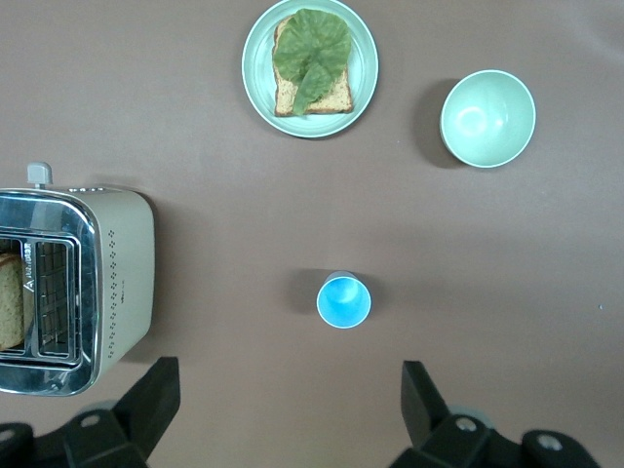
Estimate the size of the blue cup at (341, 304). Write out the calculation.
True size ≈ 8.4 cm
Edge pixels: (330, 324), (357, 279)
Size in pixels = √((357 − 330)² + (324 − 279)²) = 52 px
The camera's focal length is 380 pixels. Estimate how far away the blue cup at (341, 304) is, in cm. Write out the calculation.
Distance from the camera = focal length × true size / size in pixels = 380 × 8.4 / 52 = 61.4 cm
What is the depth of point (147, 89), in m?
0.574
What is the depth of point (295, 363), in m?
0.644
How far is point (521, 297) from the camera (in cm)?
62.9
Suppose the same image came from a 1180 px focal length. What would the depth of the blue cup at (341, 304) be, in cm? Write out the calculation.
Distance from the camera = focal length × true size / size in pixels = 1180 × 8.4 / 52 = 190.6 cm
